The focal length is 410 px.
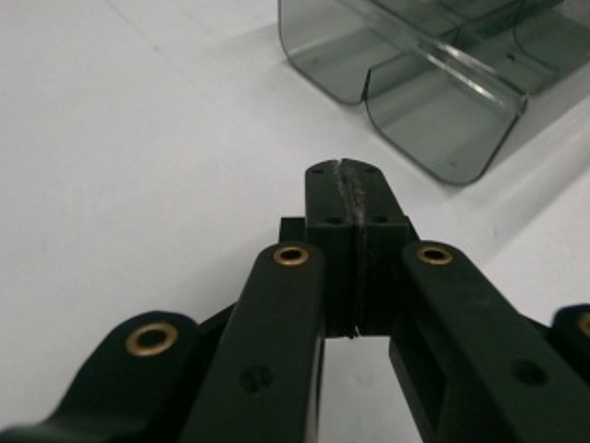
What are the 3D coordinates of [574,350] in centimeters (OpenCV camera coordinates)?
(4.2, 1.9, 5.8)

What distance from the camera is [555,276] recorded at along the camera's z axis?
0.163m

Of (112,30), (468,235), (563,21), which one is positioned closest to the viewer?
(468,235)

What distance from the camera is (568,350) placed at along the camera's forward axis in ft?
0.193

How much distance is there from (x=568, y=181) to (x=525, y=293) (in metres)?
0.078

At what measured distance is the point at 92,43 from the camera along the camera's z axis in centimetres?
23.2

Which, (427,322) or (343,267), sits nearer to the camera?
(427,322)

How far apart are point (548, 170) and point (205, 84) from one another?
0.607 ft

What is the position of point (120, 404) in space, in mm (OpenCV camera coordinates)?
(-22, 23, 52)

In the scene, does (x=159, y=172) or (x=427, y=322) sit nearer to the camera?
(x=427, y=322)

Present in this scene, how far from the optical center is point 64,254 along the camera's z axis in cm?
15.3

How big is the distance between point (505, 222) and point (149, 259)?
0.500ft

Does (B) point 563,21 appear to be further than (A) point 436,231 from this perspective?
Yes

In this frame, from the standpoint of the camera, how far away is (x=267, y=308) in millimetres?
66

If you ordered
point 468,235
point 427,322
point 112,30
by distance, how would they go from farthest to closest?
point 112,30 → point 468,235 → point 427,322

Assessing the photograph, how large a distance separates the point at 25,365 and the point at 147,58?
16.7 cm

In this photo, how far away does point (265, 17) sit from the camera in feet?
0.865

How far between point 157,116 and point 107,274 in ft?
0.285

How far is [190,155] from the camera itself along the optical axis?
0.187 metres

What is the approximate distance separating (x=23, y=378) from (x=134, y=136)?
10.9 centimetres

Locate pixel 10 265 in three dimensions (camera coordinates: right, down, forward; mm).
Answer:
(-102, 16, 150)

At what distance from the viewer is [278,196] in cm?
17.7

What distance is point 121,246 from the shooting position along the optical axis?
6.17 inches
